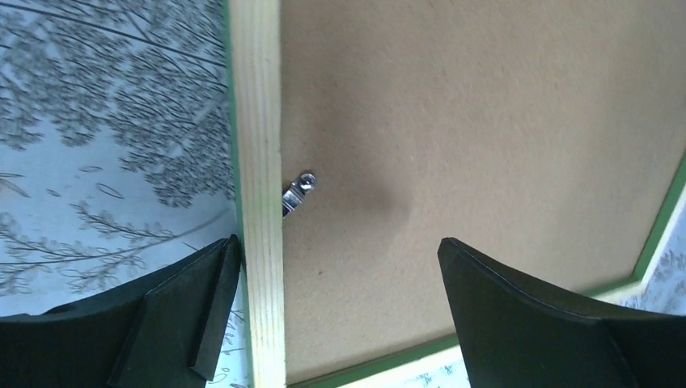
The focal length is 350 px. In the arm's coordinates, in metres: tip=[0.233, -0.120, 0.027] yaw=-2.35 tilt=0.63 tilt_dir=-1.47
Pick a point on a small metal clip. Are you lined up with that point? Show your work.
Small metal clip: pixel (303, 185)
Where the gripper would land if lowered straight down: (324, 225)
Error right in the picture ≈ -0.009 m
Error up in the picture ≈ 0.022 m
Picture right, in the arm's axes = (cos(yaw), sin(yaw)) = (cos(-2.35), sin(-2.35)) = (-0.703, -0.711)
Picture up, in the arm's axes = (-sin(yaw), cos(yaw)) = (0.711, -0.703)
Move = error right × picture right + error up × picture up = -0.009 × (-0.703, -0.711) + 0.022 × (0.711, -0.703) = (0.022, -0.009) m
New position = tip + move = (0.233, -0.120) + (0.022, -0.009) = (0.255, -0.129) m
Distance to move = √(0.022² + (-0.009)²) = 0.024 m
Lined up (within 0.02 m)? 0.024 ≥ 0.02, so no
